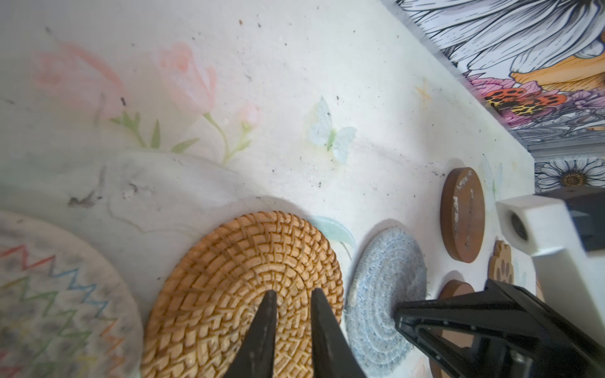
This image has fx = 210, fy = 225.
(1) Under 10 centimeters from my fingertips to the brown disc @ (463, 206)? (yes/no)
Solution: no
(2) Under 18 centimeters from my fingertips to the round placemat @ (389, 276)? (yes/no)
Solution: yes
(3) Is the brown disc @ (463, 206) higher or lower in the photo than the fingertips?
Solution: higher
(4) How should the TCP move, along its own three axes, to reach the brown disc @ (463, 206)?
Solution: right 20.3 centimeters / down 4.9 centimeters / forward 14.9 centimeters
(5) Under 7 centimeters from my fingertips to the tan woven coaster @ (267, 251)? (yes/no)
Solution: yes
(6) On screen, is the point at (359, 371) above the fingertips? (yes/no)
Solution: no
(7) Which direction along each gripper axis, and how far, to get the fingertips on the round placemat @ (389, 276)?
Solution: right 7.9 centimeters / down 5.4 centimeters / forward 6.0 centimeters
